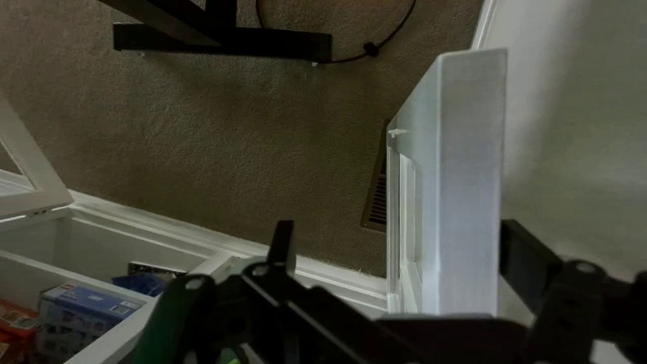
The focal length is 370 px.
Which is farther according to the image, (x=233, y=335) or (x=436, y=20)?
(x=436, y=20)

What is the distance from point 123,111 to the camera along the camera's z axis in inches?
47.86

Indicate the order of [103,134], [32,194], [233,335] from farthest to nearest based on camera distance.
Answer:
[103,134], [32,194], [233,335]

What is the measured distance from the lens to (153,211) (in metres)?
1.247

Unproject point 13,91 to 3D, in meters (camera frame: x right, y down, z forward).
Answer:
(-1.060, -0.315, 1.258)

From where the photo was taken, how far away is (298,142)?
3.790ft

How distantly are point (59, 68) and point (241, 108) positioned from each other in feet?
2.078

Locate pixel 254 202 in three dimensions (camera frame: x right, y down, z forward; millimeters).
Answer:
(-232, 59, 1196)

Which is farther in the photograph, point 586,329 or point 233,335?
point 233,335

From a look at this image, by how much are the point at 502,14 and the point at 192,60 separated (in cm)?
88.9

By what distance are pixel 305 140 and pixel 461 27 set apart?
0.552 metres

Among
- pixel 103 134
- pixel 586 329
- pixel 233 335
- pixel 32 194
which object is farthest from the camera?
pixel 103 134

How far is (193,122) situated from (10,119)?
536 millimetres

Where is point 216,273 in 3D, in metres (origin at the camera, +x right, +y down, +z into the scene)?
(-0.302, 0.243, 1.016)

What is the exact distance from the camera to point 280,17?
1113mm

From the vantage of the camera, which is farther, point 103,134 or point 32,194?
point 103,134

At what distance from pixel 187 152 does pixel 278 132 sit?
31.1 cm

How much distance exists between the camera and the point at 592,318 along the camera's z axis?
0.285 feet

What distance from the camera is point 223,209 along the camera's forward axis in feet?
3.979

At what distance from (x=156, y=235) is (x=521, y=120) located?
1034 mm

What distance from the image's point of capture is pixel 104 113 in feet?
4.019

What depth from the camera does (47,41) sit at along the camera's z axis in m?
1.221

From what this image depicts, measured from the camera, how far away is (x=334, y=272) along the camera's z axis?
3.719ft
